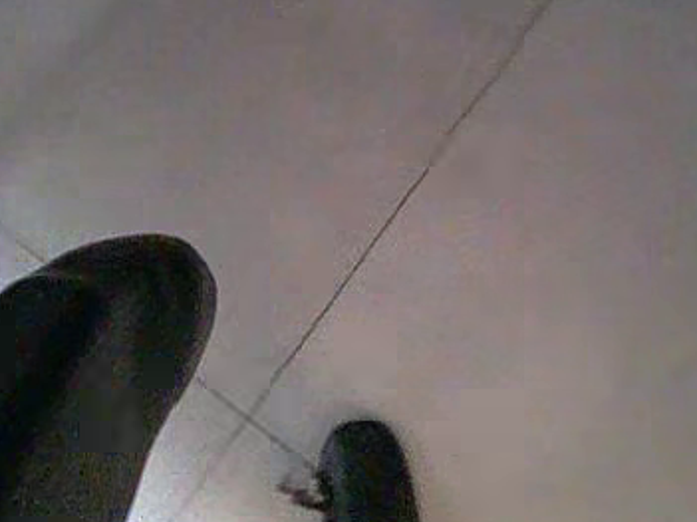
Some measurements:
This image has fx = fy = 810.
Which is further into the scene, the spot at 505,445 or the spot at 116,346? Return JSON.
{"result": "spot at 505,445"}
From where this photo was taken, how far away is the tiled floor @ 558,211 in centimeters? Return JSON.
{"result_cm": 66.3}
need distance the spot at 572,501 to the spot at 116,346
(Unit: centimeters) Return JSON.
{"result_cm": 61.6}
